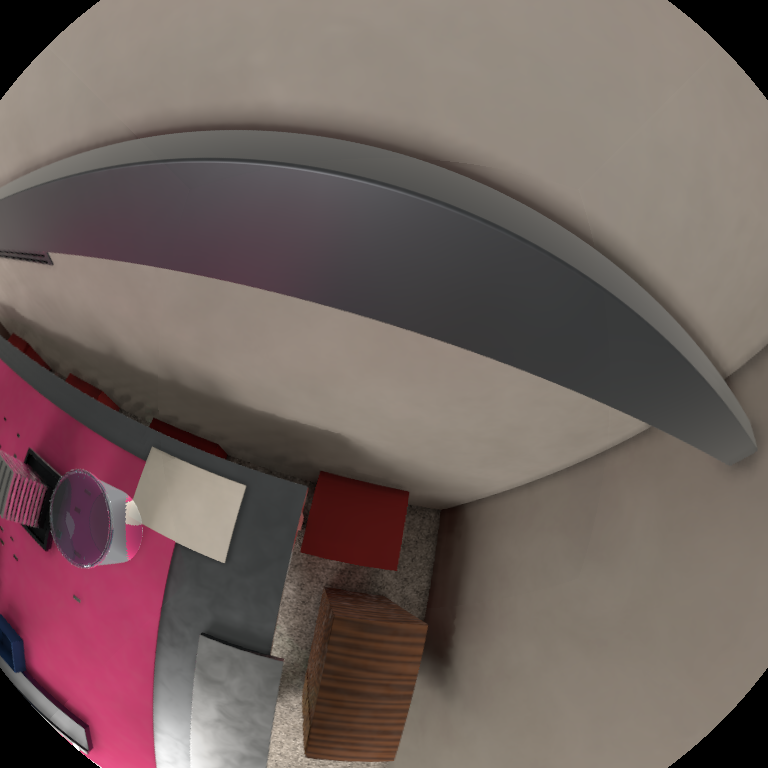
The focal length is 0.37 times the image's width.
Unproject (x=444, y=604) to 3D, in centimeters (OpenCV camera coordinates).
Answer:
(27.2, 99.2, 101.0)

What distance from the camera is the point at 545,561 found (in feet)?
2.041

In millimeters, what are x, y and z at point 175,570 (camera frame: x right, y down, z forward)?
(-437, 391, 400)

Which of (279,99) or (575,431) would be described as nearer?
(279,99)

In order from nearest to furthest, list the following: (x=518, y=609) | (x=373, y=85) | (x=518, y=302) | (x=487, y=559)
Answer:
(x=518, y=302), (x=373, y=85), (x=518, y=609), (x=487, y=559)

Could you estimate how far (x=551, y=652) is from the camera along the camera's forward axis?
41.7cm

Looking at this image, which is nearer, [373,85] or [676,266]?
[373,85]

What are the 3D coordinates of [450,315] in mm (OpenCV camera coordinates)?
(31, -32, 131)

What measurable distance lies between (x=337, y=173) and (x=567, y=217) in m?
0.233

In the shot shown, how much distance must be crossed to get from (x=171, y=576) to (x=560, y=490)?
39.60 inches

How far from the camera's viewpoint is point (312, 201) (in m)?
0.092

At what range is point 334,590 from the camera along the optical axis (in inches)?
41.19

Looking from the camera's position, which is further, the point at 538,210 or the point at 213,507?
the point at 213,507

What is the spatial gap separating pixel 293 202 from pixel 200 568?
65.7 centimetres

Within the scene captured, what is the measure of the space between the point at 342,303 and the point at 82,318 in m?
0.901

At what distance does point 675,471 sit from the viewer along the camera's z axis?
348 millimetres

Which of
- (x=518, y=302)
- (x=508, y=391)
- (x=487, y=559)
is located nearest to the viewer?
(x=518, y=302)

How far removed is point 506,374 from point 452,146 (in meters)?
0.322

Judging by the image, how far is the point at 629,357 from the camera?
12.3 centimetres

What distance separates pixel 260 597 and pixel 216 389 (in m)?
0.498

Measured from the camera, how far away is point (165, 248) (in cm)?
11.4

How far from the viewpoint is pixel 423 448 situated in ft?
2.309

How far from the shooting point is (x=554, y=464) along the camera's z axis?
0.682 meters
